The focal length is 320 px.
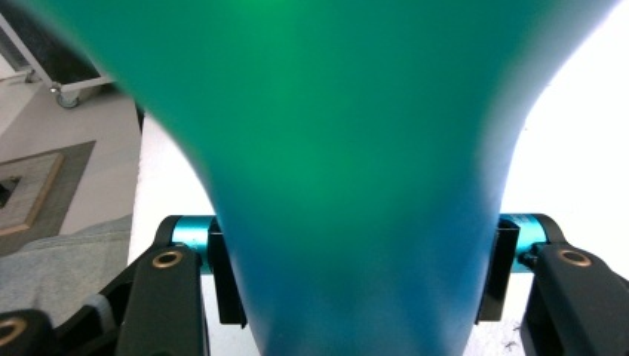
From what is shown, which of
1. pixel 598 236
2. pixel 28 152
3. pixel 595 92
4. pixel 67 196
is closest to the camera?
pixel 598 236

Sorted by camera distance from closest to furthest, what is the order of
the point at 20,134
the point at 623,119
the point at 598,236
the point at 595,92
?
the point at 598,236
the point at 623,119
the point at 595,92
the point at 20,134

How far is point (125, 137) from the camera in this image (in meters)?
1.490

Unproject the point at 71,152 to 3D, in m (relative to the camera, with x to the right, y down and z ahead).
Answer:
(-1.101, -0.115, 1.454)

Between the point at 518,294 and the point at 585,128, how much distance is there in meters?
0.145

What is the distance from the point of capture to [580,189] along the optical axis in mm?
171

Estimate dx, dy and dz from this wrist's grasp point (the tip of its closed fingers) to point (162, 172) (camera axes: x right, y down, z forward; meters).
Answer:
(-0.112, -0.010, 0.106)

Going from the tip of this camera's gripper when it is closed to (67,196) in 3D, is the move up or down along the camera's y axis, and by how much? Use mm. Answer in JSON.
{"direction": "down", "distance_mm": 68}

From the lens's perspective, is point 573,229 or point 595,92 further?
point 595,92

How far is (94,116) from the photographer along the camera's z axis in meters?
1.668

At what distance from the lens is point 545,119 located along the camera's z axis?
21.5 centimetres

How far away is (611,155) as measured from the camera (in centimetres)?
18.6

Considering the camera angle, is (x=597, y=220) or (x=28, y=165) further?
(x=28, y=165)

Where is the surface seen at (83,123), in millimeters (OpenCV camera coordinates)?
(-1168, -271, 1623)

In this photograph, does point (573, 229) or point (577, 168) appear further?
point (577, 168)

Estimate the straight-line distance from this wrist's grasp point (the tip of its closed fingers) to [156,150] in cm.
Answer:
17.9

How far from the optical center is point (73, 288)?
9.21 inches

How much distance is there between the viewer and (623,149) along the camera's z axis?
7.41 inches

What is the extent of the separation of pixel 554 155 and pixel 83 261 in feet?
1.101

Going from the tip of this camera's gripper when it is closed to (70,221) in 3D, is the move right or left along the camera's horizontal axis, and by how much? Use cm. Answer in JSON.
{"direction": "left", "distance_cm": 87.4}

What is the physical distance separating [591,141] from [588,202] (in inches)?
2.13

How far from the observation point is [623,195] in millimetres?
165

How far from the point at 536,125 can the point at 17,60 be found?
9.887 ft

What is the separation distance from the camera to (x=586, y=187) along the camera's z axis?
171mm

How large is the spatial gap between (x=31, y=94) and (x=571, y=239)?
2.632 metres

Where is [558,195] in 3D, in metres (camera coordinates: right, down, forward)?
(0.130, 0.009, 0.170)
